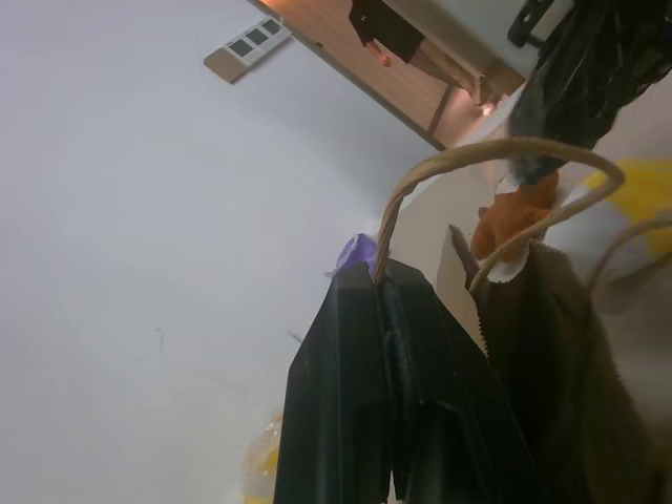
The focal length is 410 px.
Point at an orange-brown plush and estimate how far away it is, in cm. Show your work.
Position in the image: (517, 210)
Endpoints: (472, 238), (556, 182)
Span in the image = sqrt((556 - 472)**2 + (238 - 182)**2) = 101 px
Actual span ~ 9.6 cm
Depth = focal length * actual span / span in the image = 410 * 9.6 / 101 = 39.0 cm
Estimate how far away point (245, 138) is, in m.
0.960
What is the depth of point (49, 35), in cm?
84.9
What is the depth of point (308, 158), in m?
1.030
